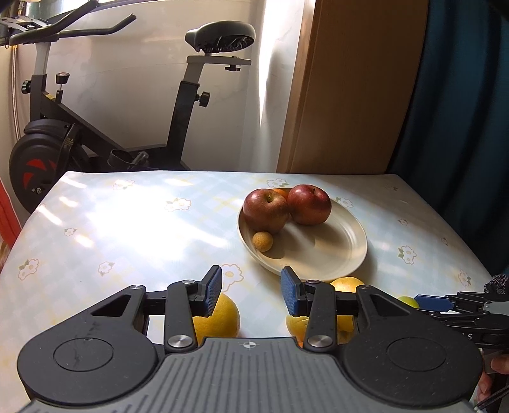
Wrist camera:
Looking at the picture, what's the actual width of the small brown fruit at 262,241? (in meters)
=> 0.029 meters
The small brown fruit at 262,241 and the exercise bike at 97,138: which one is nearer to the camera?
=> the small brown fruit
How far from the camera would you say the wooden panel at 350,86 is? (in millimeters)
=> 437 millimeters
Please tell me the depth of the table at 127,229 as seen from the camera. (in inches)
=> 13.2 inches
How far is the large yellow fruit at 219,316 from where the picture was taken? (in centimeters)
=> 19.7 centimeters
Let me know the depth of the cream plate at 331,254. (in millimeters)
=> 333 millimeters
